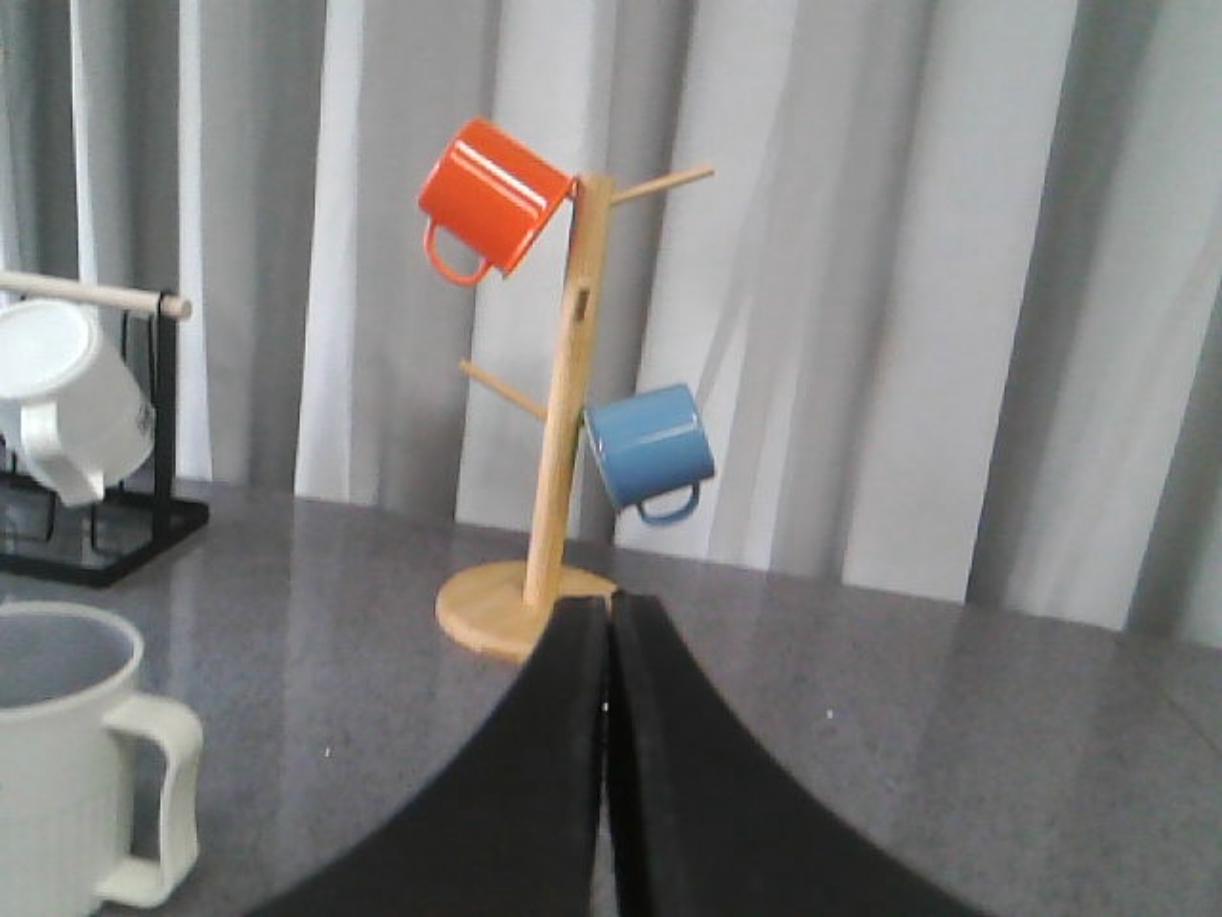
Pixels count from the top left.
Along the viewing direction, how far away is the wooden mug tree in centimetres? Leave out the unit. 61.0
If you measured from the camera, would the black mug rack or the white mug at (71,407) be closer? white mug
